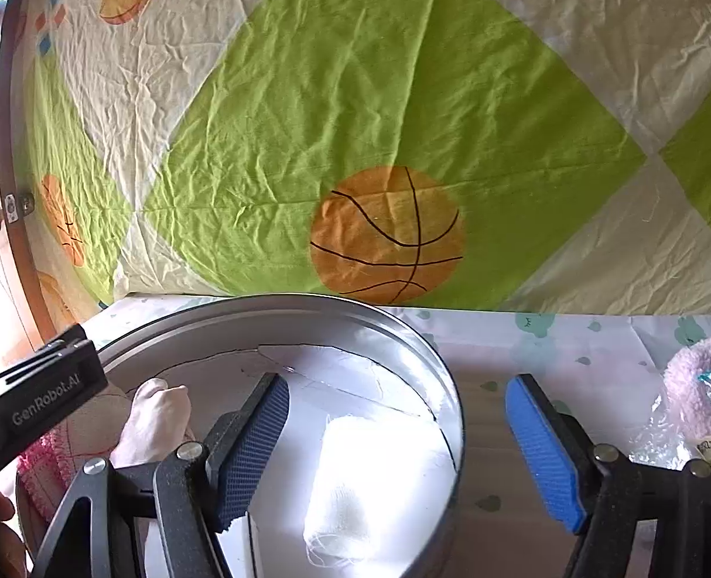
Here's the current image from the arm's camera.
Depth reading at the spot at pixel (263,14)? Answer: 25.4 centimeters
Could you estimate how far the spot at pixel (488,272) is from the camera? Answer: 33.0 centimeters
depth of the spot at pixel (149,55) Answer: 29.9 centimeters
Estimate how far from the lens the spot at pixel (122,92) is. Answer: 32.9 centimeters
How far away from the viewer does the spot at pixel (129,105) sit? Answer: 33.4 centimeters
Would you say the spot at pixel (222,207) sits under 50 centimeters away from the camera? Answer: yes
